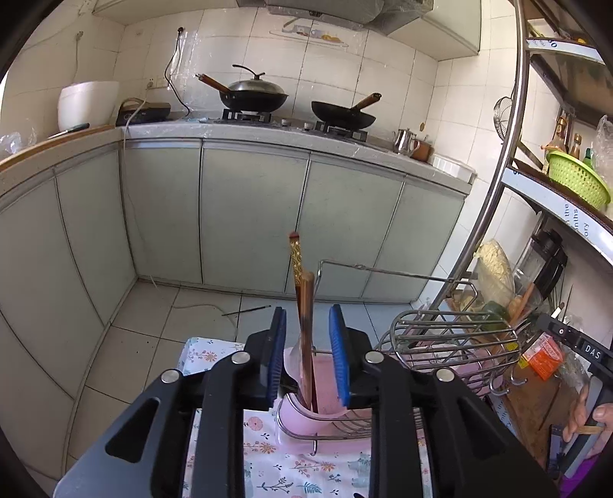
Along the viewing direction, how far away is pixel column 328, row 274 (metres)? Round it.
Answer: 1.09 metres
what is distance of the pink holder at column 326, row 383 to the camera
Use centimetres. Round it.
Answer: 19 centimetres
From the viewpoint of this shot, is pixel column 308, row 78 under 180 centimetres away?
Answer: yep
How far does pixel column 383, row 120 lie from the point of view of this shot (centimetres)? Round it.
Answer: 122 centimetres
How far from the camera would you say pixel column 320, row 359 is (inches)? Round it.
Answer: 8 inches
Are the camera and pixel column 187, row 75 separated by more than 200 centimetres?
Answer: nope
